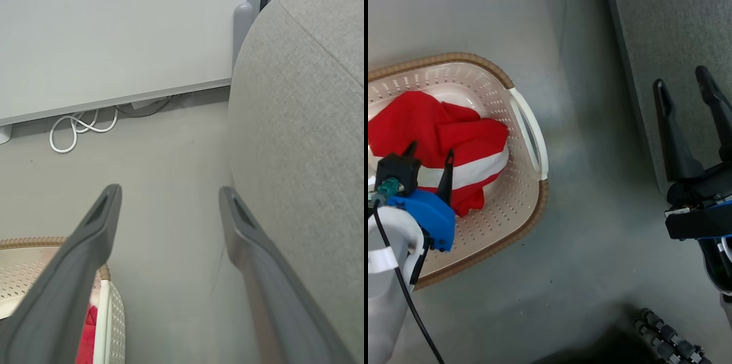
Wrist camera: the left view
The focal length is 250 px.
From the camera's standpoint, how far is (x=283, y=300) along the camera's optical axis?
61 millimetres

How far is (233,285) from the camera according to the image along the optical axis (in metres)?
0.39

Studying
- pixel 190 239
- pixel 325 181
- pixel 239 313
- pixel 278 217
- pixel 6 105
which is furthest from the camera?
pixel 6 105

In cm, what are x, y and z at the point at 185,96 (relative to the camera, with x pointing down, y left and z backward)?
(-25.6, -1.1, -72.8)

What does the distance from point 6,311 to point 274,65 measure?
0.51 meters

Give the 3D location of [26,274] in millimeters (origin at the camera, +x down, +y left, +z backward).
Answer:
(135, 227, -347)

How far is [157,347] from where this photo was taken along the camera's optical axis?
1.156 feet

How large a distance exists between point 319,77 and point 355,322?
0.14m

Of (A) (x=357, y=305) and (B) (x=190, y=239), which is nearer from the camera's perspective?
(A) (x=357, y=305)

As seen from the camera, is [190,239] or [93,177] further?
[93,177]

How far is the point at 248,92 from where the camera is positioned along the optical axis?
9.99 inches

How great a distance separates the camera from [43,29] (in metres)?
0.48

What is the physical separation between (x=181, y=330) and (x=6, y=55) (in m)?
0.64

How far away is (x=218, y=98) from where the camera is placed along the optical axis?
2.309ft

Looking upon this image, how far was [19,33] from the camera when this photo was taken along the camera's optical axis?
0.48m

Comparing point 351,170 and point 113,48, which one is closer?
point 351,170

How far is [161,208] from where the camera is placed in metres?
0.50

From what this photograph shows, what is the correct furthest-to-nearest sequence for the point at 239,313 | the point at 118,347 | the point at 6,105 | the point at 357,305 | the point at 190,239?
1. the point at 6,105
2. the point at 190,239
3. the point at 239,313
4. the point at 118,347
5. the point at 357,305

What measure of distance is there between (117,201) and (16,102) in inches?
26.26

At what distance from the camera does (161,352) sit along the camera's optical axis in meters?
0.35

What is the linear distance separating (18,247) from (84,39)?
1.427 feet

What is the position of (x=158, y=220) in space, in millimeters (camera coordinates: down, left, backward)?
(75, 45, -481)

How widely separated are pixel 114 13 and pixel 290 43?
420mm
